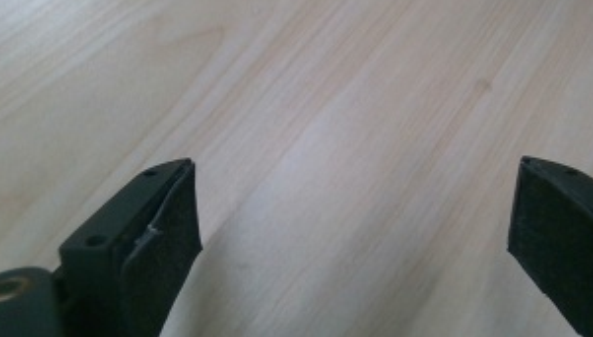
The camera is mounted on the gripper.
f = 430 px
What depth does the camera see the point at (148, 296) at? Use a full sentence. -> By my estimate, the point at (148, 296) is 7.4 cm from the camera.
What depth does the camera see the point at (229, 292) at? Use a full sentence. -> By my estimate, the point at (229, 292) is 11.9 cm from the camera.
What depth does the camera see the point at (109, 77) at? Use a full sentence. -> By my estimate, the point at (109, 77) is 14.5 cm from the camera.
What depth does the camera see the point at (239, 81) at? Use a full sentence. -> By my estimate, the point at (239, 81) is 14.6 cm from the camera.
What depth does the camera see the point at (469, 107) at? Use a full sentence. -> By my estimate, the point at (469, 107) is 14.4 cm from the camera.
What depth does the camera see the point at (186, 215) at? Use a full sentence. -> By my estimate, the point at (186, 215) is 9.2 cm from the camera.
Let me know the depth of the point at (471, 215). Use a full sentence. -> The point at (471, 215) lies at roughly 12.9 cm from the camera.
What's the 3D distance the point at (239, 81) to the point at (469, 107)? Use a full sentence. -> The actual distance between the point at (239, 81) and the point at (469, 107) is close to 7.9 cm.
